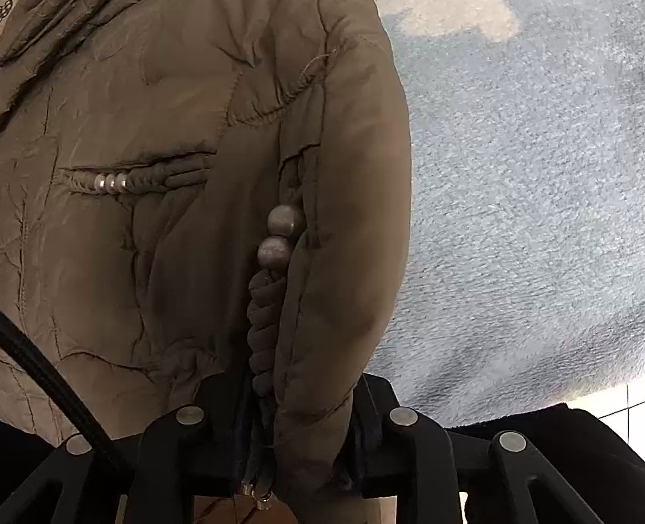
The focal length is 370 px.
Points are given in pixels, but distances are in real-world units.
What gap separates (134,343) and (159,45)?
0.154 m

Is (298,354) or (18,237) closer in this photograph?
(298,354)

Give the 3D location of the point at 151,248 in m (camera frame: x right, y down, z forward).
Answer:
(-0.073, -0.005, 0.144)

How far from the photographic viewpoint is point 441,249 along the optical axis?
0.442 feet

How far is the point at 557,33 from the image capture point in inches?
4.46

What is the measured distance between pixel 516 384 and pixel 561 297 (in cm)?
4.0

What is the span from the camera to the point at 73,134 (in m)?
0.186

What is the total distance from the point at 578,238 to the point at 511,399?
6.9 cm

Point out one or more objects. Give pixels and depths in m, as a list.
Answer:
- blanket [563,137]: 0.114 m

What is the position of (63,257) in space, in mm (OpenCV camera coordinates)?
(-149, -1, 173)

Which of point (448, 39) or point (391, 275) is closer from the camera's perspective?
point (391, 275)

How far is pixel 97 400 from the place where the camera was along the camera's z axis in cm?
15.9

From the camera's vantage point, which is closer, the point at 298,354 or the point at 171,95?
the point at 298,354

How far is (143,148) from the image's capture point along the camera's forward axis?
145 mm

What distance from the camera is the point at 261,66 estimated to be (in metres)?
0.121

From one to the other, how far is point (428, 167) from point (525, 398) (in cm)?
10.4

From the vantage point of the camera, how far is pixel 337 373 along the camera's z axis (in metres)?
0.078

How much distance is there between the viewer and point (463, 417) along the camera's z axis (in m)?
0.136
